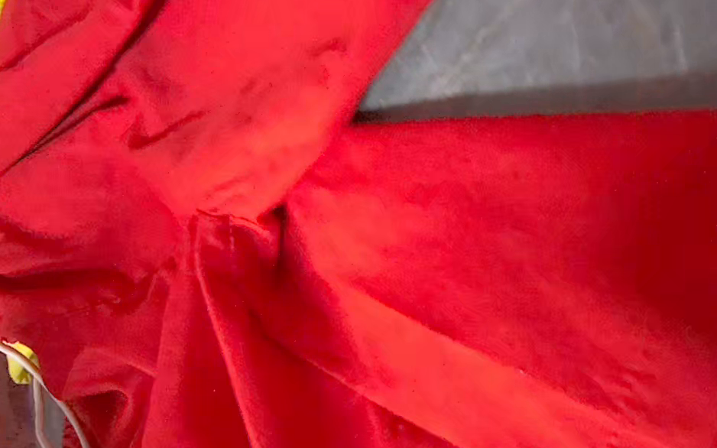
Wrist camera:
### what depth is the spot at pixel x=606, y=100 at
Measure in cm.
12.3 cm.

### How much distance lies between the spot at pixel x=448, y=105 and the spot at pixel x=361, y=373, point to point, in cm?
9.2 cm.

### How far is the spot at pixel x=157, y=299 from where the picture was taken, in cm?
30.2 cm.

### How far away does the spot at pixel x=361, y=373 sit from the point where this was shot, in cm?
18.6 cm.

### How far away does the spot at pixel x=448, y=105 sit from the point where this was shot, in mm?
159 mm.

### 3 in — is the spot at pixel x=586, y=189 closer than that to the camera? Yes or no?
No.

